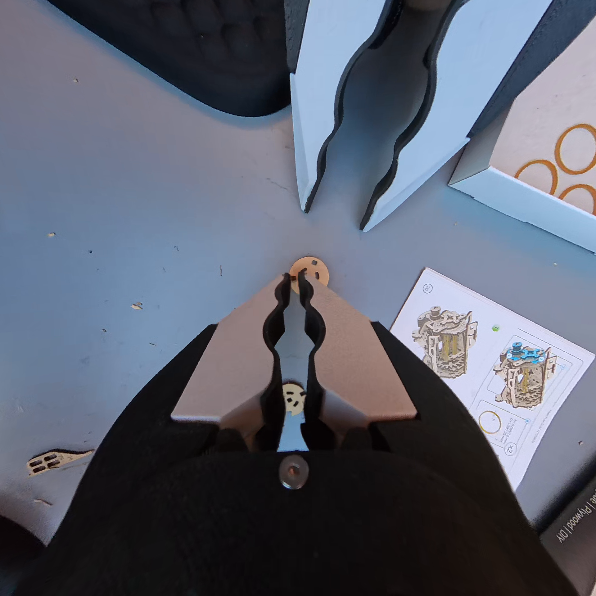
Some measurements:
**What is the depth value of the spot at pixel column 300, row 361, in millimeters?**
It's 174 millimeters away.

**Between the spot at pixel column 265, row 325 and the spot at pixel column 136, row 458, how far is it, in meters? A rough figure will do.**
Straight line: 0.05 meters.

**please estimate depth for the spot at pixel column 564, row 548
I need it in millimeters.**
Around 179 millimeters.

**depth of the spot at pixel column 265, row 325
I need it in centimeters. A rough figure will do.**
9 centimeters, roughly.

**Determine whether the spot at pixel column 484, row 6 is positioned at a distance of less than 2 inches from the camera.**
no

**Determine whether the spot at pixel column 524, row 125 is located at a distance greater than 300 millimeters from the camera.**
no

